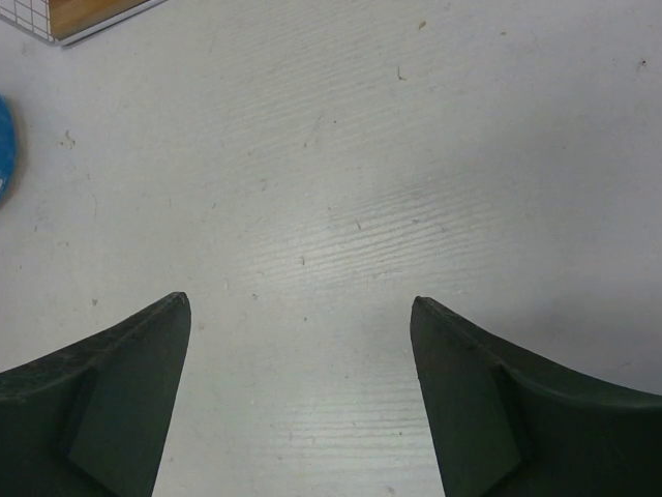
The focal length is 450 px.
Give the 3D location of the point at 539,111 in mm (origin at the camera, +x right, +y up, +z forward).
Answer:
(101, 67, 222)

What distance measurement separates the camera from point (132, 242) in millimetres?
303

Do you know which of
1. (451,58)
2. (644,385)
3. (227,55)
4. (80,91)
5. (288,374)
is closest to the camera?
(644,385)

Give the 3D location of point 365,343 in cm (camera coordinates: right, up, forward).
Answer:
(1.8, -5.1, 24.5)

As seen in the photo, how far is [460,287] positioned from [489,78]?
10.7cm

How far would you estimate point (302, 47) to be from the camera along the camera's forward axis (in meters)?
0.268

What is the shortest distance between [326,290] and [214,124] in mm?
130

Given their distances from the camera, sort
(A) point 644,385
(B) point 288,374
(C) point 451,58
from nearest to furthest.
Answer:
(A) point 644,385 < (C) point 451,58 < (B) point 288,374

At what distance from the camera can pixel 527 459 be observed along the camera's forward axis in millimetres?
74

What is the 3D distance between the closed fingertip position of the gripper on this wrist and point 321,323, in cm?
10.8

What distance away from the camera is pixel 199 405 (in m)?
0.278

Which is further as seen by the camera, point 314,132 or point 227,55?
point 227,55

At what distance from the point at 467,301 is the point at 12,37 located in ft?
1.364

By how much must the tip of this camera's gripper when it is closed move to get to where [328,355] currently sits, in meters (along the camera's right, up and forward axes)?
(0.009, -0.042, 0.102)

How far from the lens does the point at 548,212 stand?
0.219 metres

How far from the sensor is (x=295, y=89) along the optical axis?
26.8 centimetres

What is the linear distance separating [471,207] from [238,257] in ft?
0.451

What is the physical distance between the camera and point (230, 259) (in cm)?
27.6

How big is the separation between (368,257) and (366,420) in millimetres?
88

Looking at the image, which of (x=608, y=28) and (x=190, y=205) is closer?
(x=608, y=28)

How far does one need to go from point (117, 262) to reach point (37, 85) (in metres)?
0.171

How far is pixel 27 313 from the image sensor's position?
1.102 feet

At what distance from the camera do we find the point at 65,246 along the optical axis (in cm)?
32.6

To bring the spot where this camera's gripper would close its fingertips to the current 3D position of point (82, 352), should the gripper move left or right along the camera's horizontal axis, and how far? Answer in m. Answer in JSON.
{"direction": "left", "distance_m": 0.041}

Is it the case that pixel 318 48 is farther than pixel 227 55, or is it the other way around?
pixel 227 55

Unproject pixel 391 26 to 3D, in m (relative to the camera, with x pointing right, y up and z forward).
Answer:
(0.033, 0.123, 0.250)

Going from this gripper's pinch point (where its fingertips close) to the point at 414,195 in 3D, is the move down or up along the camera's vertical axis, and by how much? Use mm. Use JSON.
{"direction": "up", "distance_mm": 46}
